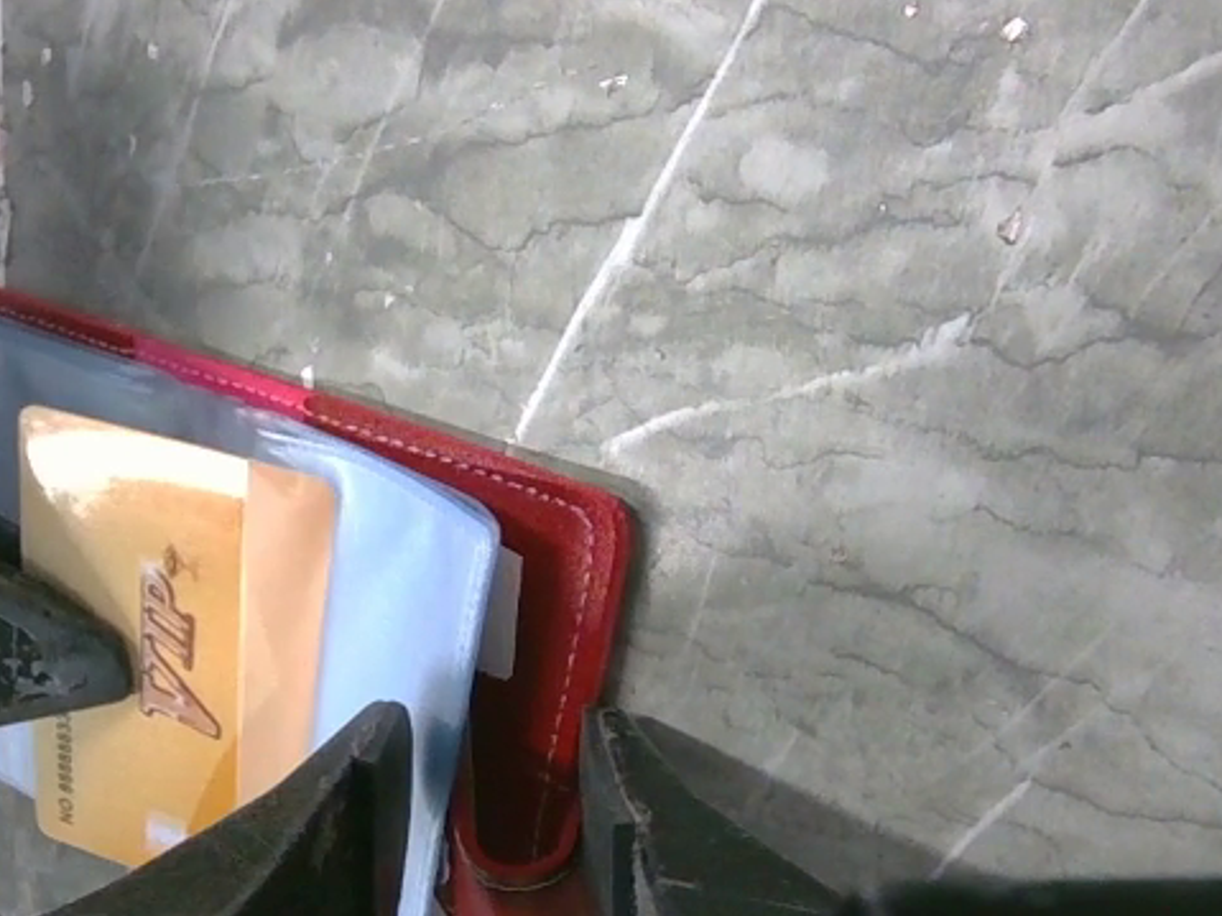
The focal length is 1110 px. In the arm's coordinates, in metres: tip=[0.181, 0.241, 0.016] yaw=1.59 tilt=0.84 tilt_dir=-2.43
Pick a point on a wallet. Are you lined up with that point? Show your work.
Wallet: pixel (514, 891)
Going straight down, the gripper lands at: (521, 720)
Error right in the image ≈ 0.002 m
Error up in the image ≈ -0.024 m
Image right, in the arm's axes = (cos(yaw), sin(yaw)) = (cos(1.59), sin(1.59)) = (-0.019, 1.000)
Image up, in the arm's axes = (-sin(yaw), cos(yaw)) = (-1.000, -0.019)
Move = error right * image right + error up * image up = 0.002 * (-0.019, 1.000) + (-0.024) * (-1.000, -0.019) = (0.024, 0.002) m
New position = tip + move = (0.181, 0.241) + (0.024, 0.002) = (0.205, 0.243) m
Distance to move = sqrt(0.024^2 + 0.002^2) = 0.024 m
Lined up (within 0.02 m)? 0.024 >= 0.02, so no
